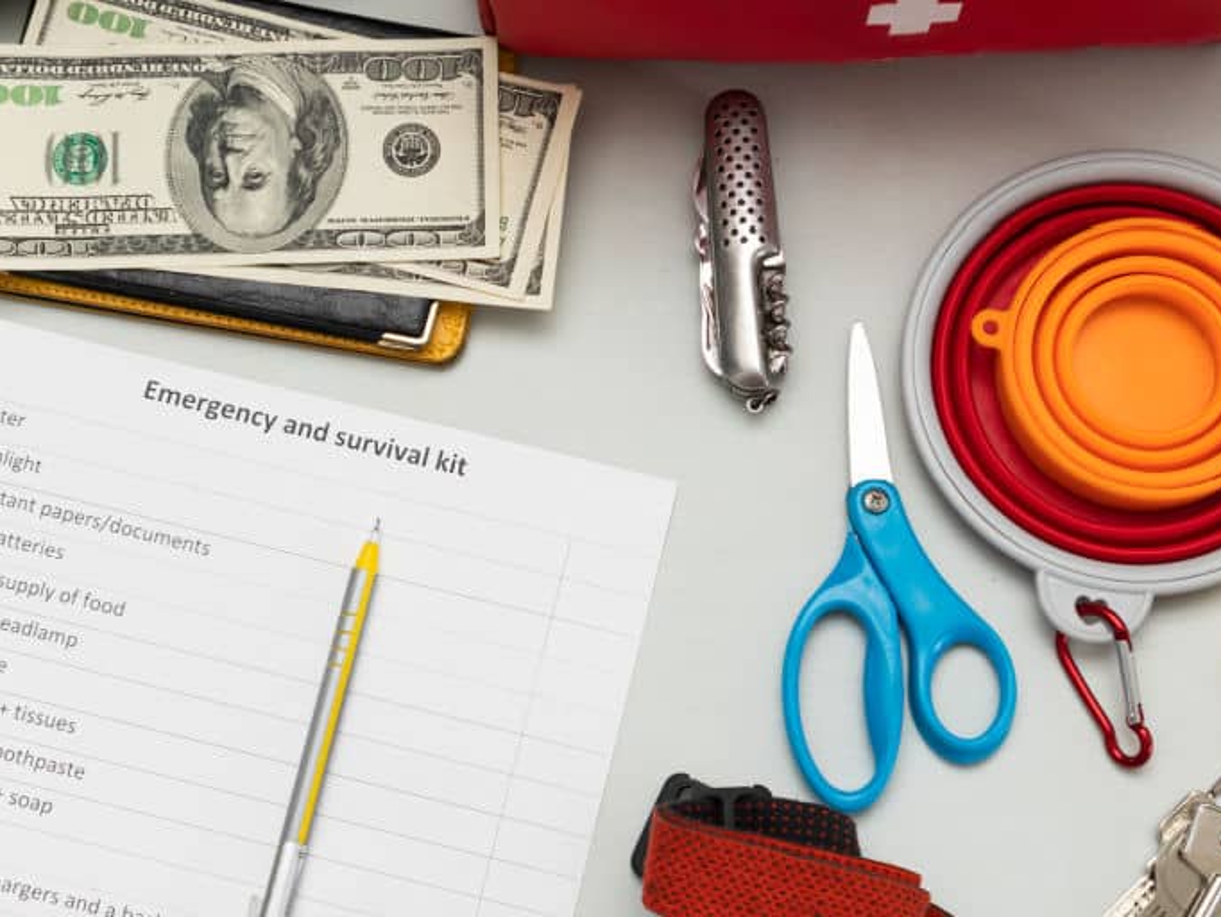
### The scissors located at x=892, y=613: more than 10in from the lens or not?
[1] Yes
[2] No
1

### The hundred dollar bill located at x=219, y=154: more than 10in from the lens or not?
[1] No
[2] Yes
2

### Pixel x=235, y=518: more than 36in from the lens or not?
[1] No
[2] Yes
1

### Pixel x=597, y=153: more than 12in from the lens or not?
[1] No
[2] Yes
2

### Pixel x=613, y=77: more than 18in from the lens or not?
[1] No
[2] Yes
2

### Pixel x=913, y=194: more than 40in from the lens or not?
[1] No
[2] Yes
1

